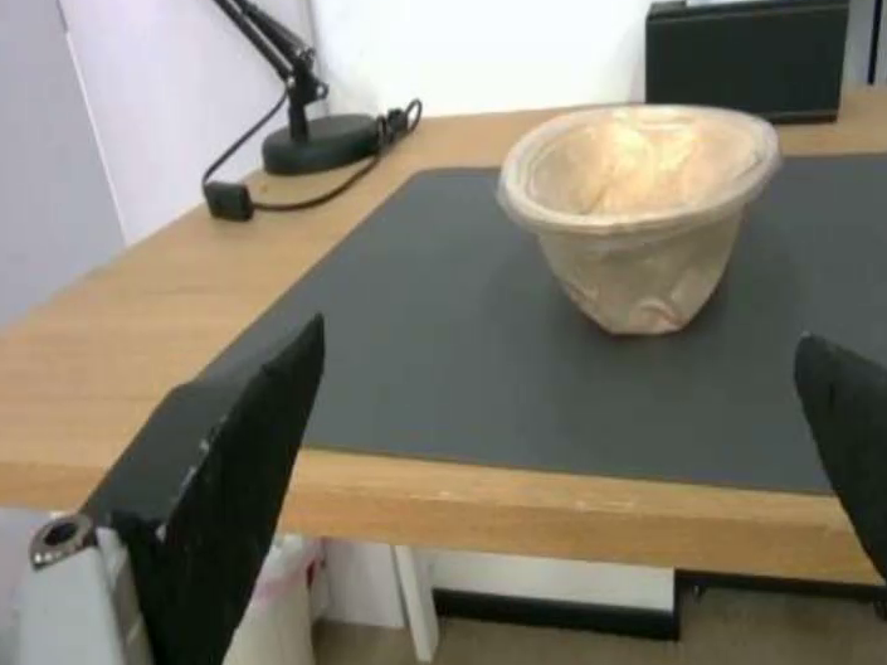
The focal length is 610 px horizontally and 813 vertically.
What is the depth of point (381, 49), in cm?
86.5
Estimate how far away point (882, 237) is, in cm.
40.2
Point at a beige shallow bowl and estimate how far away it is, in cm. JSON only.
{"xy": [634, 194], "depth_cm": 40.7}
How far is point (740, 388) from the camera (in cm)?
29.8
